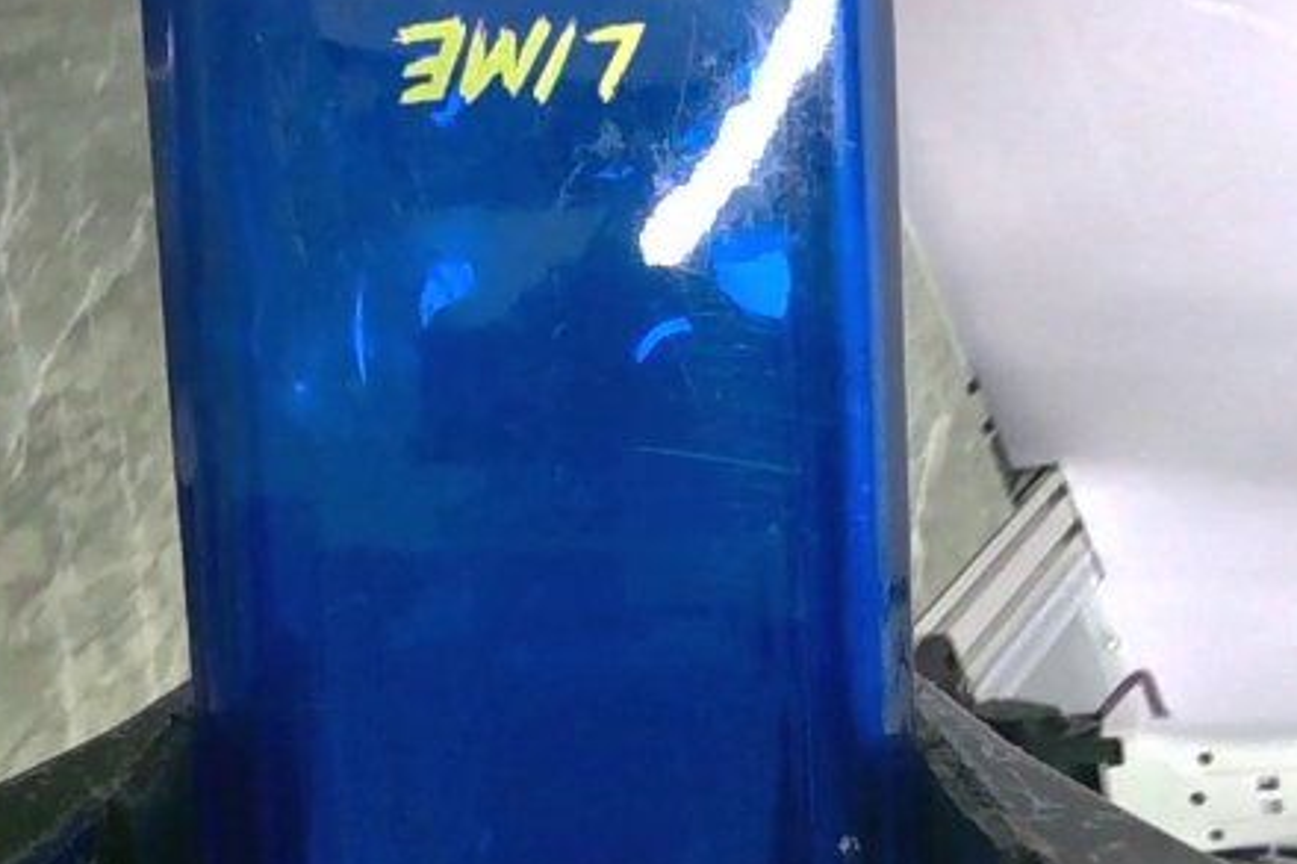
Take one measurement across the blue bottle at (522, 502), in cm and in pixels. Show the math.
Real size: about 6.2 cm
Opposite edges: (185, 514), (901, 489)
Size in the image = sqrt((901 - 185)^2 + (514 - 489)^2) = 716 px
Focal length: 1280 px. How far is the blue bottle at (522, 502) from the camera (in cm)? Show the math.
Depth = focal length * real size / size in the image = 1280 * 6.2 / 716 = 11.1 cm
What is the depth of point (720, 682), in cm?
10.9
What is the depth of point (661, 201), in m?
0.107
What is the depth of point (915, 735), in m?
0.117
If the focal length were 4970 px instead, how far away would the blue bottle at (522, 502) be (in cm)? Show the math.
Depth = focal length * real size / size in the image = 4970 * 6.2 / 716 = 43.0 cm
